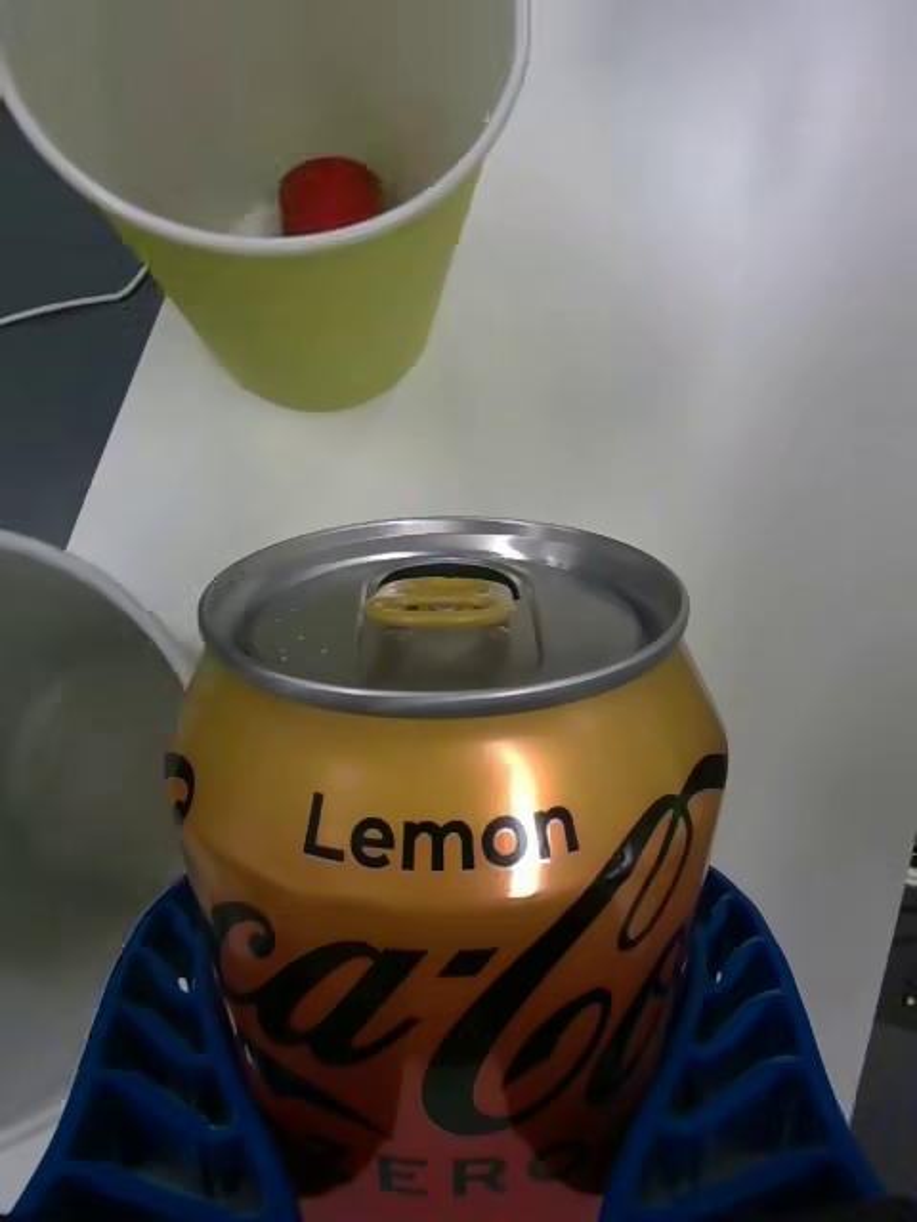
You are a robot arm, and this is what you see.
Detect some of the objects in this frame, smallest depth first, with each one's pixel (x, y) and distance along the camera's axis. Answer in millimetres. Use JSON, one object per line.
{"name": "green bucket", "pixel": [180, 121], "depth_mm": 406}
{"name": "red cylindrical object", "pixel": [319, 195], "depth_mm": 462}
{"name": "white bucket", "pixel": [92, 682], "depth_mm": 470}
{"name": "white cable", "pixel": [44, 310], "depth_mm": 1266}

